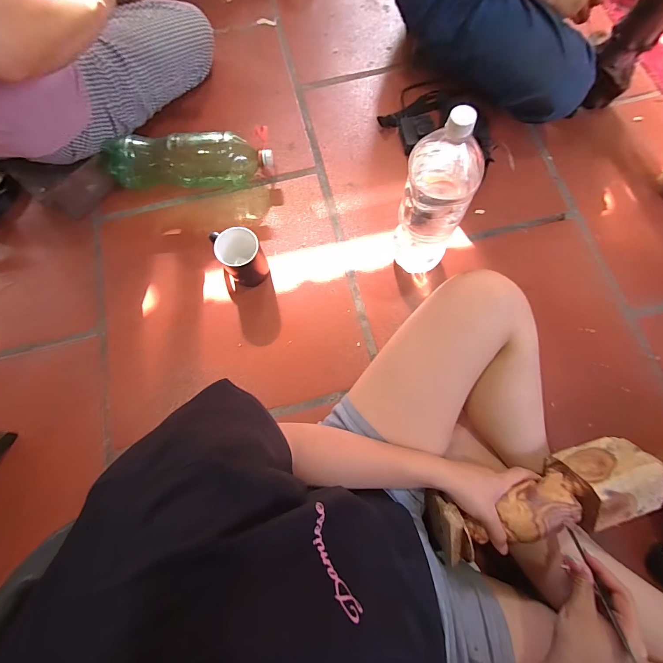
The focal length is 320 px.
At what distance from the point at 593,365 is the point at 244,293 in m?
0.72

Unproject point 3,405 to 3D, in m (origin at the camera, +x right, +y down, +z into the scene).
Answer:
(-0.614, 0.139, 0.631)

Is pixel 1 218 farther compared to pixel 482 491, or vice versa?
pixel 1 218

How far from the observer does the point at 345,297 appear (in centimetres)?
66.7

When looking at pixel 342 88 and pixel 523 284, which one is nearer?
pixel 523 284

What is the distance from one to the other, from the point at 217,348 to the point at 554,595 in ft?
2.12

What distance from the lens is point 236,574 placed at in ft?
0.55

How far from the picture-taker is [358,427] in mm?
454

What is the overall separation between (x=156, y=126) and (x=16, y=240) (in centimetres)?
40.8

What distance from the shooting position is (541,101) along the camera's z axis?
0.64 metres

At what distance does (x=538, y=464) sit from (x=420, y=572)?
0.853ft

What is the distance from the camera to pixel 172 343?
0.66 meters

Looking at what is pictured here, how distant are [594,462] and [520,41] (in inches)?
30.30

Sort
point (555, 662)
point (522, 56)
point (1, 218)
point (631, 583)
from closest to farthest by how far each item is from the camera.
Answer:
point (555, 662), point (631, 583), point (522, 56), point (1, 218)

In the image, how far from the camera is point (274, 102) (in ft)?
2.72

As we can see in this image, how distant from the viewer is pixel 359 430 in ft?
1.49

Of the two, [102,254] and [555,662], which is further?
[102,254]

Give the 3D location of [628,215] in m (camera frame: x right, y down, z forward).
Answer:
(0.649, -0.254, 0.686)

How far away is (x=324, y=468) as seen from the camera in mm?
384

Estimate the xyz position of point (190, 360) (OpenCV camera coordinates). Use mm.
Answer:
(-275, 57, 643)

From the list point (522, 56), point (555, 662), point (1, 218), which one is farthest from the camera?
point (1, 218)

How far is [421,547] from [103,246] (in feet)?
2.74

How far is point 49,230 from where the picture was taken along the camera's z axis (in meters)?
0.76
